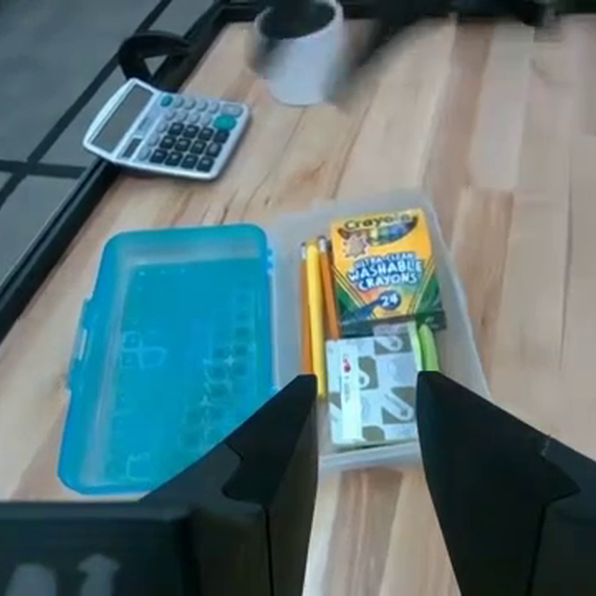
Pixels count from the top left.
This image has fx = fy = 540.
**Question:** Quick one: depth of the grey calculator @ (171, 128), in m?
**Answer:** About 0.580 m

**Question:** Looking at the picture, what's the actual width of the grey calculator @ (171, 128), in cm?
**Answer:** About 16.0 cm

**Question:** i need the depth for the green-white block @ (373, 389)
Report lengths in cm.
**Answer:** About 35.3 cm

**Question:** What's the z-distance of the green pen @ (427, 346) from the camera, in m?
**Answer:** About 0.365 m

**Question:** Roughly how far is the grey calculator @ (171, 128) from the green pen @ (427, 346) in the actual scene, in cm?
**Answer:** About 38.5 cm

